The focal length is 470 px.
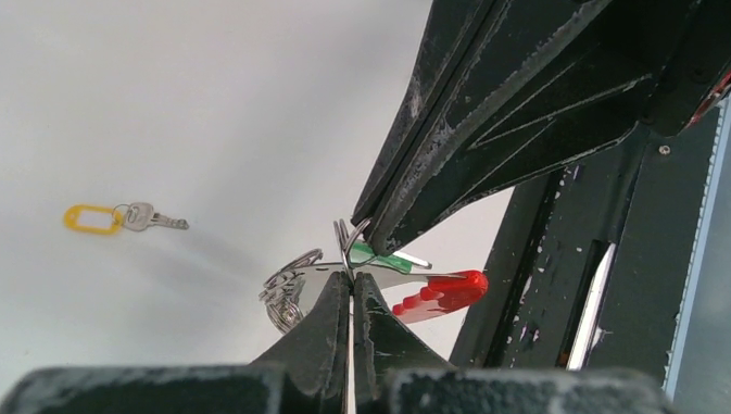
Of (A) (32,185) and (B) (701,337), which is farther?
(A) (32,185)

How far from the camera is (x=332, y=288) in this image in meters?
0.126

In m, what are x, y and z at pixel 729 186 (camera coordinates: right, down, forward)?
(0.321, -0.018, 0.415)

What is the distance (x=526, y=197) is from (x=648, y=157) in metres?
0.119

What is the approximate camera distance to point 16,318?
13.81 inches

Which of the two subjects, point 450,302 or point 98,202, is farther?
point 98,202

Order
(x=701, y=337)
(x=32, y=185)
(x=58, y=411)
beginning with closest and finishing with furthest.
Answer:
(x=58, y=411), (x=701, y=337), (x=32, y=185)

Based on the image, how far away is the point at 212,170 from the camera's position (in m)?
0.405

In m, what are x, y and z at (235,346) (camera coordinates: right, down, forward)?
(-0.100, 0.106, 0.350)

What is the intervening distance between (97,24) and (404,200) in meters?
0.474

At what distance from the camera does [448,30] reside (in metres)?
0.102

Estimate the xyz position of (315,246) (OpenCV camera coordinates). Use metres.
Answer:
(-0.042, 0.033, 0.388)

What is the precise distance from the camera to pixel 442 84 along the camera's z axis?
0.343 ft

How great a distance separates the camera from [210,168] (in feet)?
1.330

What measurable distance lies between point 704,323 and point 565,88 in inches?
13.99

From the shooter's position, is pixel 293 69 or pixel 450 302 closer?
pixel 450 302

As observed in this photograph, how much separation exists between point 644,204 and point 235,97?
0.376m

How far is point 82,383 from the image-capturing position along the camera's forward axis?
33 mm

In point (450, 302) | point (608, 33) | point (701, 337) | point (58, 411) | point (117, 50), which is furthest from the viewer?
point (117, 50)

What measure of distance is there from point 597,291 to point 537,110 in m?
0.312

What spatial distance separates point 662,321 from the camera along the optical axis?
1.201 ft

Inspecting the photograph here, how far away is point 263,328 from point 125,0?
36.2cm

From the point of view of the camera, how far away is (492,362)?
354mm
